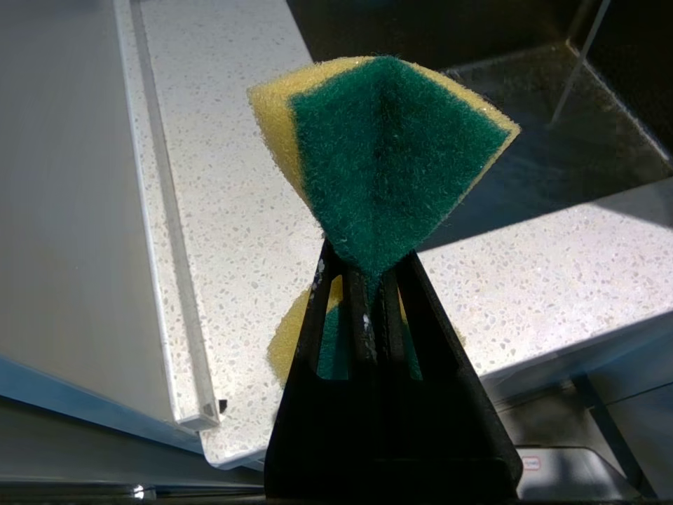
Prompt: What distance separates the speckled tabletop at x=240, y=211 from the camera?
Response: Depth: 37.5 cm.

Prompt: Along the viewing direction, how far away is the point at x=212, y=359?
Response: 31.8 cm or so.

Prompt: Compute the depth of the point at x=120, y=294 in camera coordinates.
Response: Close to 25.0 cm.

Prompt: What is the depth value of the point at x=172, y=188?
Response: Close to 38.1 cm.

